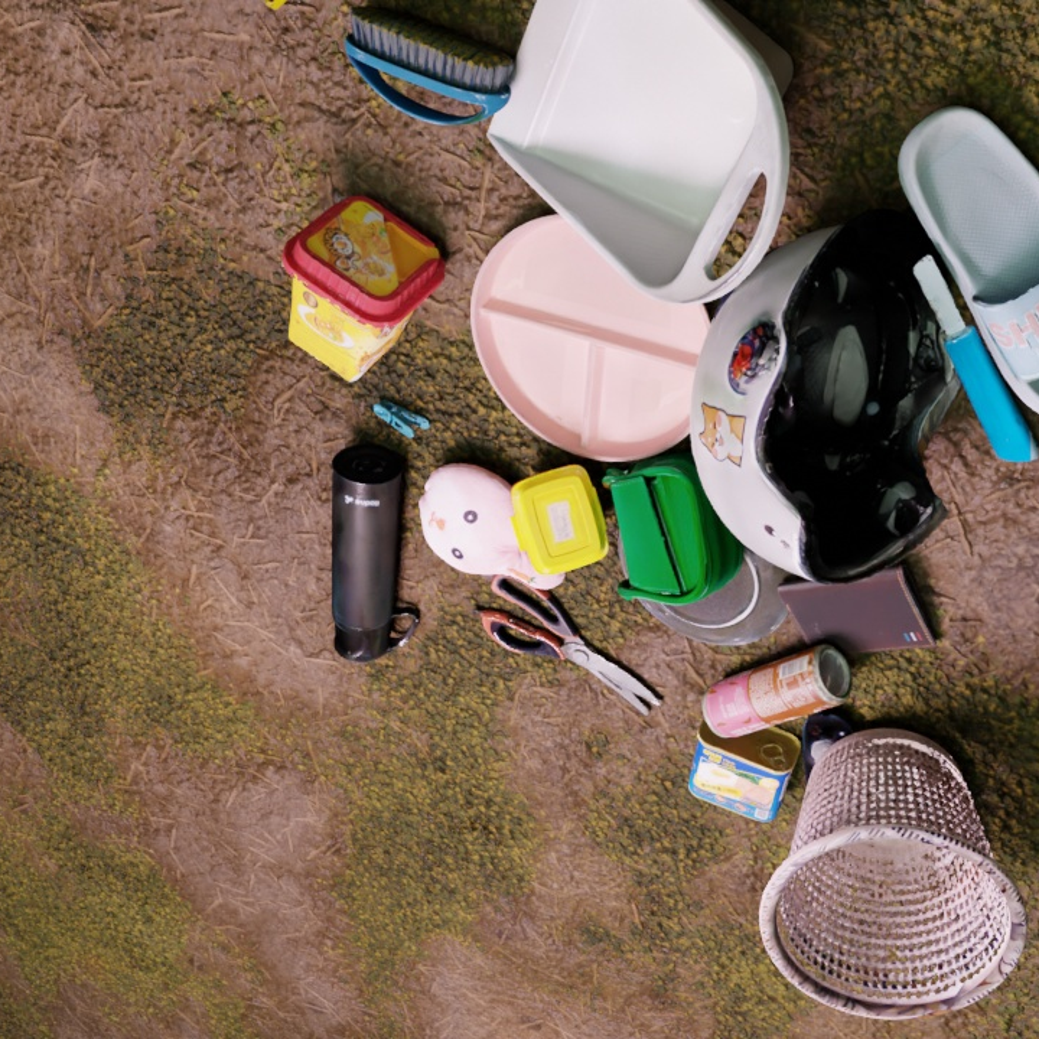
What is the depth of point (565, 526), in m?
1.177
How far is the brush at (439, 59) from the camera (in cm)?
105.4
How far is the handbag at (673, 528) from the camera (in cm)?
118.2
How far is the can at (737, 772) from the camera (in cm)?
133.1
